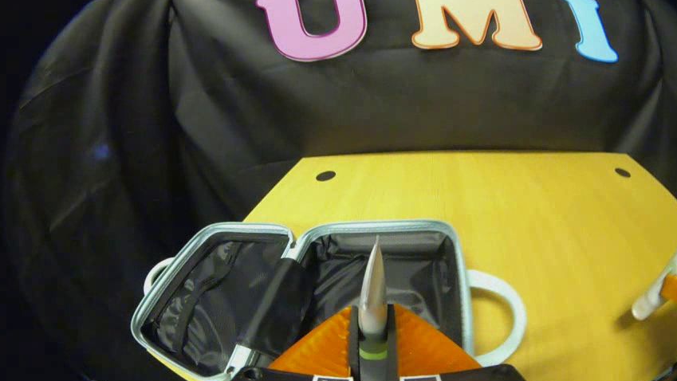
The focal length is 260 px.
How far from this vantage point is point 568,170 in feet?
1.501

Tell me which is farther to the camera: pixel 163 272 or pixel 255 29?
pixel 255 29

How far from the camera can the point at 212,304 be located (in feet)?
1.040

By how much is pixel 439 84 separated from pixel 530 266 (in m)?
0.507

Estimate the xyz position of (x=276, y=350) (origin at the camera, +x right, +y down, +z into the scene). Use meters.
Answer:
(-0.078, 0.200, 0.228)

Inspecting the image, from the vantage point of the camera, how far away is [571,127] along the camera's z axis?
466 mm

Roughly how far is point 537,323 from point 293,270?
33.5 centimetres

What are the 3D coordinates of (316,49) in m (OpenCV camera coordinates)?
(-0.070, -0.412, 0.568)

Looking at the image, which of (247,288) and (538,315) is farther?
(247,288)

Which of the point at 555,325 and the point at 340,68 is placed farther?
the point at 340,68

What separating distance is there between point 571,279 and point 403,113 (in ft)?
1.879

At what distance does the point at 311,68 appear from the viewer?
0.612 metres

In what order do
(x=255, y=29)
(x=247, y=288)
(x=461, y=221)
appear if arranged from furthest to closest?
(x=255, y=29), (x=461, y=221), (x=247, y=288)

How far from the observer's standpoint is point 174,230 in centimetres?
72.7

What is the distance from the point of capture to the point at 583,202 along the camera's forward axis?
1.159 feet

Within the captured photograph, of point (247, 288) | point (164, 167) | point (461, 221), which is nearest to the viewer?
point (247, 288)

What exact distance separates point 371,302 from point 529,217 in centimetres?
43.3

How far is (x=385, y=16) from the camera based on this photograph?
46.9 cm

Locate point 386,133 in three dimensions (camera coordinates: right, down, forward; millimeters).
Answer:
(129, -181, 682)

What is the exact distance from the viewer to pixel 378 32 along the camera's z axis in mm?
502

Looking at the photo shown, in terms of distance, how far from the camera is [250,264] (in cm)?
38.6

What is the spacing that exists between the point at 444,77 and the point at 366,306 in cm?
61.9

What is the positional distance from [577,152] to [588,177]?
0.157m
